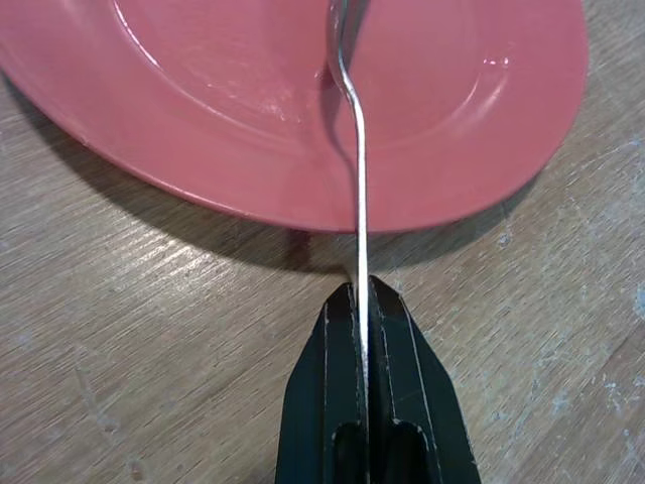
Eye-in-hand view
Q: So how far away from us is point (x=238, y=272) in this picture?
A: The camera is 0.111 m from point (x=238, y=272).
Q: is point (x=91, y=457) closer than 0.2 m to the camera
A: yes
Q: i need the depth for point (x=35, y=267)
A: It's roughly 0.097 m from the lens.
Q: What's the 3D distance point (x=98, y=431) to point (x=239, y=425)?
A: Around 0.031 m.
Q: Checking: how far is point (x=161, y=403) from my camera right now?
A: It's about 0.097 m away.
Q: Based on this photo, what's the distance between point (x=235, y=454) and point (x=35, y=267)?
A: Roughly 0.064 m.
